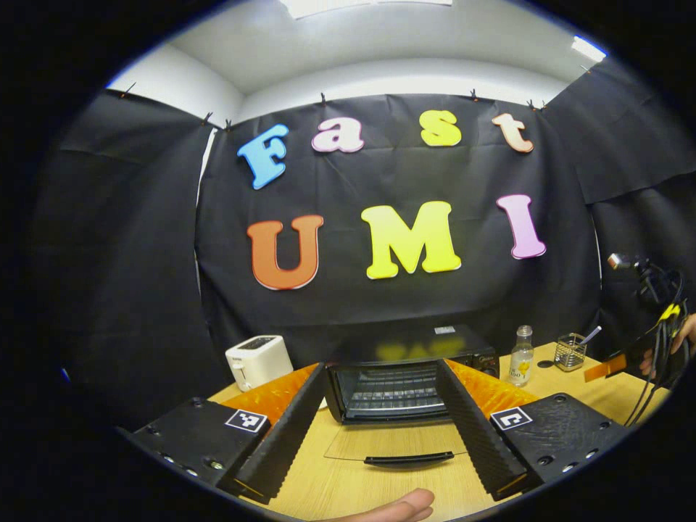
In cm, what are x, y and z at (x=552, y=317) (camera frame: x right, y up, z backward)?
(75.5, -24.0, -58.9)

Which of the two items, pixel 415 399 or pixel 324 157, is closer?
pixel 415 399

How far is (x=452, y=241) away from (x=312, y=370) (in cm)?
72.1

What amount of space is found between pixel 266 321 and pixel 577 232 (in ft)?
4.165

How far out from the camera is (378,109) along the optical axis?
836 millimetres

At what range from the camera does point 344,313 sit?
0.751m

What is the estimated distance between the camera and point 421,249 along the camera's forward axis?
0.742 m

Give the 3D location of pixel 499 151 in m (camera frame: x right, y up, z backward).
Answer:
(0.597, 0.527, -0.700)

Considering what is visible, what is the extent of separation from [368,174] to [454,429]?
92.0 cm

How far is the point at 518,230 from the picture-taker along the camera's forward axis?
0.653 meters

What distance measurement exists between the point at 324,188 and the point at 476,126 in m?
0.735

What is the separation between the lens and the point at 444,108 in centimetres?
77.0

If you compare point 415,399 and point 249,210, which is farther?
point 249,210

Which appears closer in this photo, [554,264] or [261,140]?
[554,264]

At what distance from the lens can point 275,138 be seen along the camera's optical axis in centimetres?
89.1

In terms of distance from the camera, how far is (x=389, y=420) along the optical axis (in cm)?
34.8

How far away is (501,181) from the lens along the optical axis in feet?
2.309
